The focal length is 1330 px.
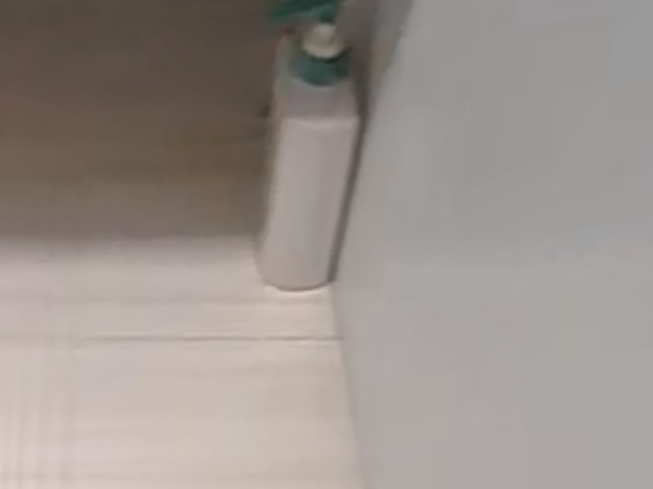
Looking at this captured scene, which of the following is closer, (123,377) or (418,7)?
(418,7)

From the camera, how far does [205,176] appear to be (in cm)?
104.4

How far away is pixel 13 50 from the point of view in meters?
1.043

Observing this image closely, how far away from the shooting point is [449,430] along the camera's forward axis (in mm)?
868

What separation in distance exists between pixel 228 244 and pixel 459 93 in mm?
239

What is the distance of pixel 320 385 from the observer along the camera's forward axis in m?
0.905

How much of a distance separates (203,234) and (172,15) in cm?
18.0

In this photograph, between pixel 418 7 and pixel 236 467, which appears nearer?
pixel 418 7

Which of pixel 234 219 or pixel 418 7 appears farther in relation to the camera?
pixel 234 219

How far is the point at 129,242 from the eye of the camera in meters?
0.972

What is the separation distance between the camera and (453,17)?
0.777 m

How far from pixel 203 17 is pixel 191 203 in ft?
0.485

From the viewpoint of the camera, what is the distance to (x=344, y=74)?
2.763 feet

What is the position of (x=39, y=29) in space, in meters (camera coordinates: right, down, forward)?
(-0.228, -0.171, 1.041)

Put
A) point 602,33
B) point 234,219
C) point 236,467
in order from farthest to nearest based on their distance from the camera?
point 234,219 → point 236,467 → point 602,33

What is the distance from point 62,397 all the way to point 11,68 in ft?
0.987

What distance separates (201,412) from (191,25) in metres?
0.318

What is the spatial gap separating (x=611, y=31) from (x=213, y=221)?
348 millimetres

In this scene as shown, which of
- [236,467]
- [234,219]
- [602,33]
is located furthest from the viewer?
[234,219]

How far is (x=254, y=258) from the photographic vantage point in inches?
37.52

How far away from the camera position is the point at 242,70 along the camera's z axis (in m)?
1.044

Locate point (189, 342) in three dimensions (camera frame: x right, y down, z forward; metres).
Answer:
(-0.096, 0.069, 0.924)

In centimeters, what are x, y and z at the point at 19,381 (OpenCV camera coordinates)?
(-20.9, 9.3, 88.8)
